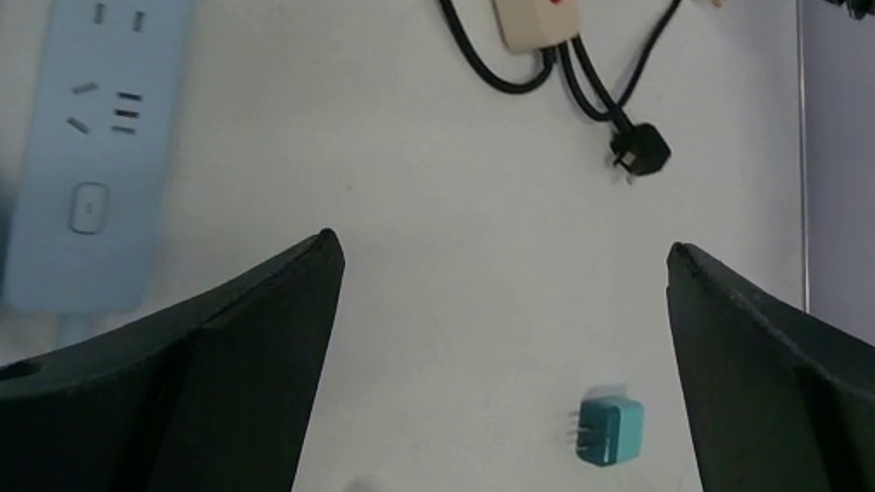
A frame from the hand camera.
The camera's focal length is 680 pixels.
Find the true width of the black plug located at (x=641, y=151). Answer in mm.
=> About 38 mm
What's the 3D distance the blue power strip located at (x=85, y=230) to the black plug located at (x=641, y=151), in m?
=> About 0.344 m
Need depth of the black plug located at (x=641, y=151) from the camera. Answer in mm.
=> About 485 mm
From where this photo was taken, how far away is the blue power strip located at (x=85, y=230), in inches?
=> About 9.4 in
